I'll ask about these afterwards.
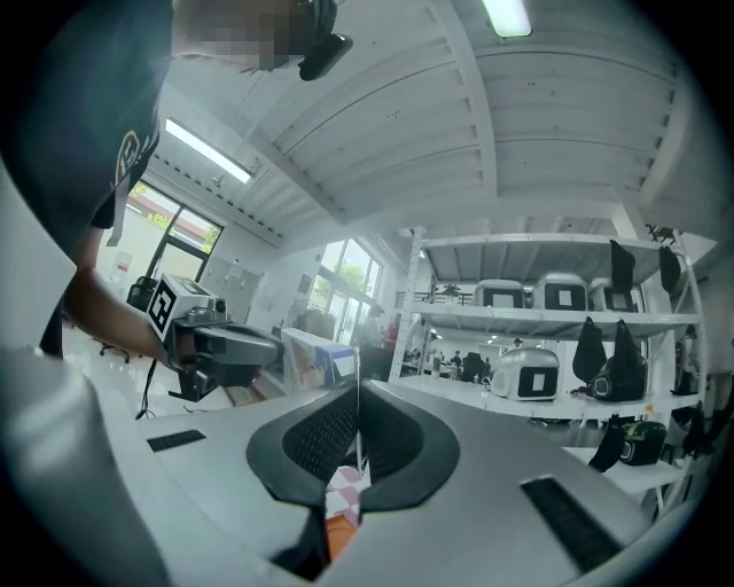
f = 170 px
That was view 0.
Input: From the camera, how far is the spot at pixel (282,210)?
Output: 8.3 feet.
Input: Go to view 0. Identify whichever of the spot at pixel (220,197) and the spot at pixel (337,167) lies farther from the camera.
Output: The spot at pixel (220,197).
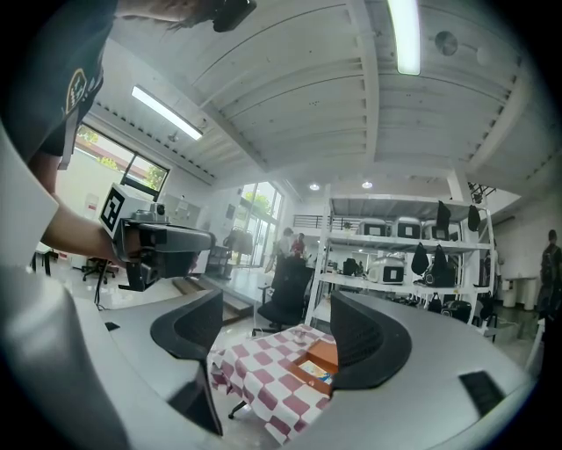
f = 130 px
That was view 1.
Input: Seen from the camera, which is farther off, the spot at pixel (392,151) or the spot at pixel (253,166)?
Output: The spot at pixel (253,166).
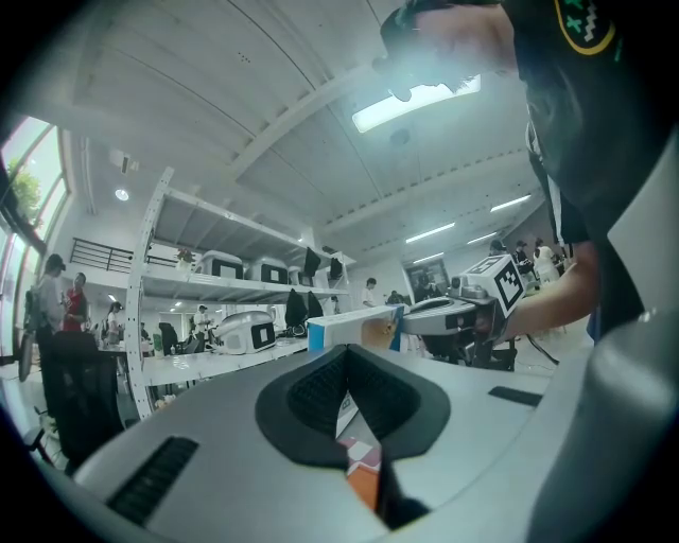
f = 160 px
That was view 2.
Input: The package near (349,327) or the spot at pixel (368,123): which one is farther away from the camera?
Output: The spot at pixel (368,123).
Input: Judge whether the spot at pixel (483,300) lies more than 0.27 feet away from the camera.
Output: Yes.
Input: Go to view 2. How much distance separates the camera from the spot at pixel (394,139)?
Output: 4.8 feet.
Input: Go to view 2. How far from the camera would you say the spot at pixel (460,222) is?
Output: 12.9 feet.
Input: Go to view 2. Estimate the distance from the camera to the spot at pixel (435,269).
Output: 18.5 feet.
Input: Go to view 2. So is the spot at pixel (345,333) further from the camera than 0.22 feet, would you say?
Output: Yes.
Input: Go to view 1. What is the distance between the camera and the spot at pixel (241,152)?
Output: 6.8 feet.
